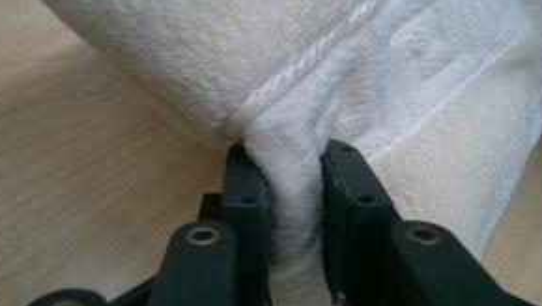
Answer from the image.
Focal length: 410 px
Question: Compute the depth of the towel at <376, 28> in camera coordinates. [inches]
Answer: I'd say 4.7 inches.

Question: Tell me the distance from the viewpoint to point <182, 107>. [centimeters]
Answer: About 9.4 centimeters.

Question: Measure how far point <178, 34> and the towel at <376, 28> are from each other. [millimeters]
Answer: Straight line: 62 millimeters.

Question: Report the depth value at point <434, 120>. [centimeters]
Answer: 13.7 centimeters from the camera.

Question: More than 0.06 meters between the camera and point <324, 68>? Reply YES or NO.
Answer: YES.

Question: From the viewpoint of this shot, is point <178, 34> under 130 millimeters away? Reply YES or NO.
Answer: YES.

